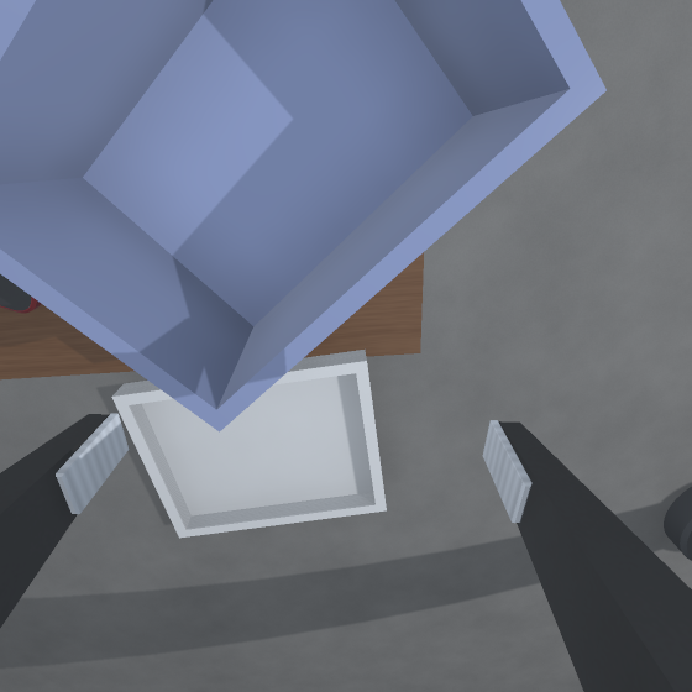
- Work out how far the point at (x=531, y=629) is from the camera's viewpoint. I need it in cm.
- ~39.5cm
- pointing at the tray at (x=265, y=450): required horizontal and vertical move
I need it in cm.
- Left 4.9cm, then down 12.5cm
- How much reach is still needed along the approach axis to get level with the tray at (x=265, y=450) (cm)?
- ~13.7cm
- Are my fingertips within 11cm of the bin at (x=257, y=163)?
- Nope
